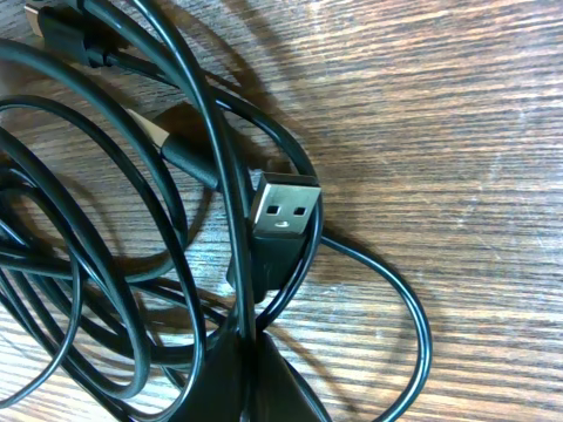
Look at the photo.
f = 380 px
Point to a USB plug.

column 282, row 217

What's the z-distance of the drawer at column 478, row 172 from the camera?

drawer not visible

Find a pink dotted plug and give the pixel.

pink dotted plug not visible

